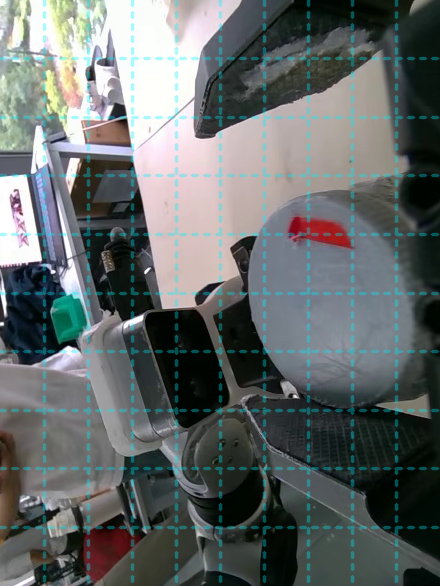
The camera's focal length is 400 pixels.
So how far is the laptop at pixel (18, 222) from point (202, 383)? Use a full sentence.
distance from the laptop at pixel (18, 222) to point (202, 383) is roughly 140.6 cm
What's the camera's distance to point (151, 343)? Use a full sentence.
From where the picture was taken, point (151, 343) is about 13.2 cm away.
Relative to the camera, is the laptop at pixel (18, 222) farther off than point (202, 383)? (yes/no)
yes
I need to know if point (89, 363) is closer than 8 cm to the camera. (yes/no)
no
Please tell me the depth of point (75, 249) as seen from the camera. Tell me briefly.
In camera coordinates, point (75, 249) has a depth of 118.8 cm.
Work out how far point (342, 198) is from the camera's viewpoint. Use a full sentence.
In this image, the depth of point (342, 198) is roughly 8.2 cm.
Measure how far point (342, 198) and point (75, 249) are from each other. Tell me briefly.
Going straight from point (342, 198) to point (75, 249) covers 120.4 cm.
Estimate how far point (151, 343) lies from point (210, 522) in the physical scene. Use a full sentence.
A straight line from point (210, 522) to point (151, 343) would be 21.5 cm long.
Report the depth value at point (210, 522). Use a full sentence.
In this image, the depth of point (210, 522) is roughly 28.3 cm.
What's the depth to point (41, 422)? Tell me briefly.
The photo places point (41, 422) at a depth of 94.2 cm.
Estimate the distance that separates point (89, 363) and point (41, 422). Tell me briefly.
Going straight from point (89, 363) to point (41, 422) covers 92.9 cm.
